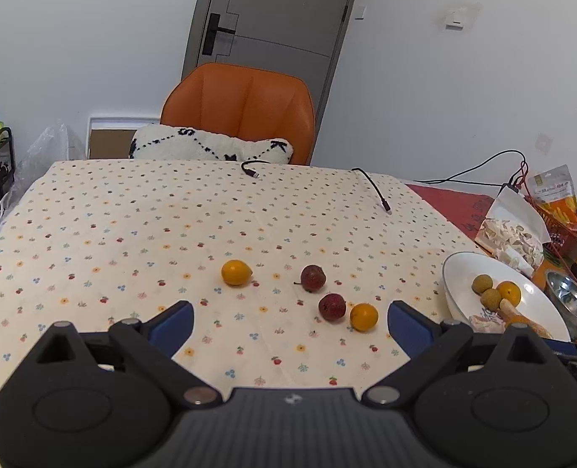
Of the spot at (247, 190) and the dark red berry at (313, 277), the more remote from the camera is the spot at (247, 190).
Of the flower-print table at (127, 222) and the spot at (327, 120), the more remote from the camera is the spot at (327, 120).
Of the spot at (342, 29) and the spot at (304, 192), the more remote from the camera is the spot at (342, 29).
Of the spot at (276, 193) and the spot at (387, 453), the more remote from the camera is the spot at (276, 193).
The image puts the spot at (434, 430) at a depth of 4.6 centimetres.
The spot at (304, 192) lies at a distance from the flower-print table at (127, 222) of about 28.3 centimetres.
